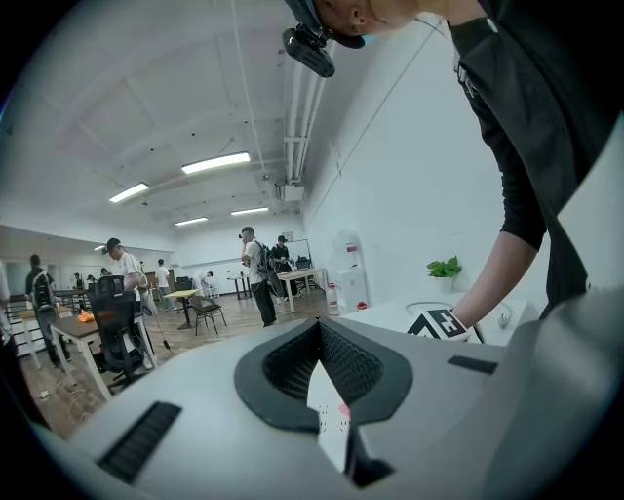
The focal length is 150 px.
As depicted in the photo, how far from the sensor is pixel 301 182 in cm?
359.6

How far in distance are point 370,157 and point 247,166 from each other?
3.092 m

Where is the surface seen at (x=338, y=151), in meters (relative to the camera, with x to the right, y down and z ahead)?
(0.339, -1.316, 1.792)

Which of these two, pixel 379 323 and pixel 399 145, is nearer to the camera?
pixel 379 323

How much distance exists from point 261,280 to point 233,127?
2.804 meters

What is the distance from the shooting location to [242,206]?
188.59 inches

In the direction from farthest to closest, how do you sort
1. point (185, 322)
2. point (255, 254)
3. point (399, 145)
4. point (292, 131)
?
1. point (185, 322)
2. point (255, 254)
3. point (292, 131)
4. point (399, 145)

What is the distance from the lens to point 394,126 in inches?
33.09

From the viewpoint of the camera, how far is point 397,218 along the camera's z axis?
109.3cm

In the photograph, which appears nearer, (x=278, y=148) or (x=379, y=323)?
(x=379, y=323)

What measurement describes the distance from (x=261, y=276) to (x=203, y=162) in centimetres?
209.4

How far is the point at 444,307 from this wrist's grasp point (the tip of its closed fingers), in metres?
0.752

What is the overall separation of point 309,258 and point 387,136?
448.1 centimetres

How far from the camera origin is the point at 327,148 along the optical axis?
212.1 cm

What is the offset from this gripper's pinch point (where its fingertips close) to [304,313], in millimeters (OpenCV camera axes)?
(-192, 1254, 2660)

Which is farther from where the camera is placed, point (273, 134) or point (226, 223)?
point (226, 223)

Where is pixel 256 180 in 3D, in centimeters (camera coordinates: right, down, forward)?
(-161.8, -192.7, 381.4)

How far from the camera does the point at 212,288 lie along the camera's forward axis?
485.4 centimetres

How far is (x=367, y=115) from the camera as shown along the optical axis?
3.501 feet

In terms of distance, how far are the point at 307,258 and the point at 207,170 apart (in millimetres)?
3958

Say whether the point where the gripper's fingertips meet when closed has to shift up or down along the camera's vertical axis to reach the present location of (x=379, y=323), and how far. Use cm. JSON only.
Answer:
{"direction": "down", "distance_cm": 27.1}

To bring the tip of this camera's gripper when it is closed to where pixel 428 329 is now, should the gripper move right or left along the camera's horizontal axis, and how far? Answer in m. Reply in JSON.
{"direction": "right", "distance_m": 0.143}

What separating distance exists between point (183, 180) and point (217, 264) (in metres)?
3.188

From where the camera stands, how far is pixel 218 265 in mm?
4949

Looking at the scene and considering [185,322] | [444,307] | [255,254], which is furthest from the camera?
[185,322]

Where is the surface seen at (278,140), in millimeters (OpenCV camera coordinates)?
(-758, -2299, 2684)

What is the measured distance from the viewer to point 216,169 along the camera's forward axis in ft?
9.412
